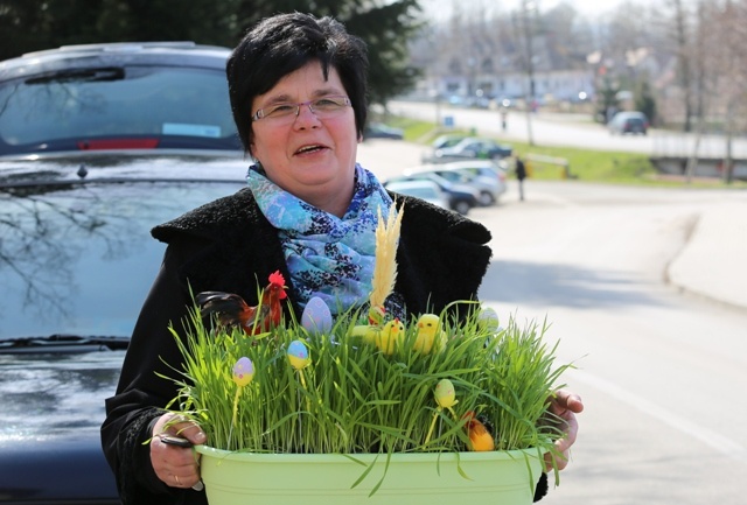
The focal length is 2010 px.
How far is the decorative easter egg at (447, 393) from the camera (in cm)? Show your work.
Edge pixels: (445, 378), (445, 408)
Actual size ≈ 4.7 cm
Apparent size = 408 - 378 = 30 px
Depth = focal length × actual size / apparent size = 2010 × 4.7 / 30 = 314.9 cm
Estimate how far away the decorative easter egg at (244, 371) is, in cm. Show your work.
Edge pixels: (243, 356), (243, 386)
Actual size ≈ 4.7 cm
Apparent size = 386 - 356 = 30 px
Depth = focal length × actual size / apparent size = 2010 × 4.7 / 30 = 314.9 cm
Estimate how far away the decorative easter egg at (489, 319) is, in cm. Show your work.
Edge pixels: (488, 307), (488, 330)
Actual size ≈ 4.3 cm
Apparent size = 330 - 307 = 23 px
Depth = focal length × actual size / apparent size = 2010 × 4.3 / 23 = 375.8 cm
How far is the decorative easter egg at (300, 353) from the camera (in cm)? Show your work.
Edge pixels: (299, 339), (299, 370)
Actual size ≈ 4.7 cm
Apparent size = 370 - 339 = 31 px
Depth = focal length × actual size / apparent size = 2010 × 4.7 / 31 = 304.7 cm
